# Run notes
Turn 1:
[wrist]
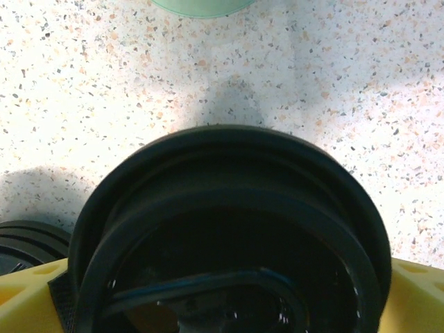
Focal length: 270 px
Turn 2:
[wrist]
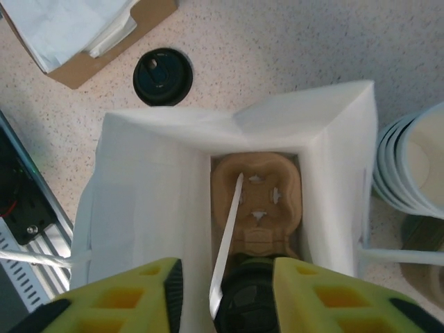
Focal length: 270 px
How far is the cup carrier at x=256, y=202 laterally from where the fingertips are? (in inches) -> right: 1.6 inches
